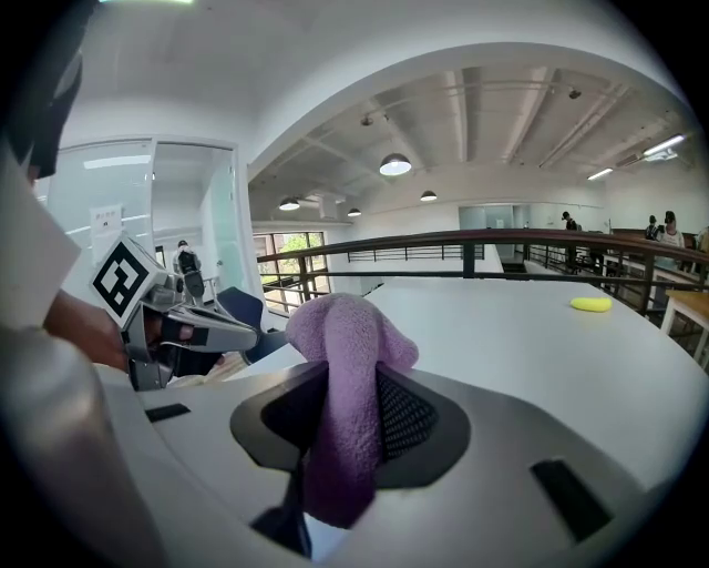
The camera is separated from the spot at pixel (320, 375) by 9 cm.
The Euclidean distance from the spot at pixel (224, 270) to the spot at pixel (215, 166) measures 147 cm.
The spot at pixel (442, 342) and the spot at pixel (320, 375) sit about 31 cm from each other.
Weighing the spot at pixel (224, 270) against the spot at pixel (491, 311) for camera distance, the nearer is the spot at pixel (491, 311).
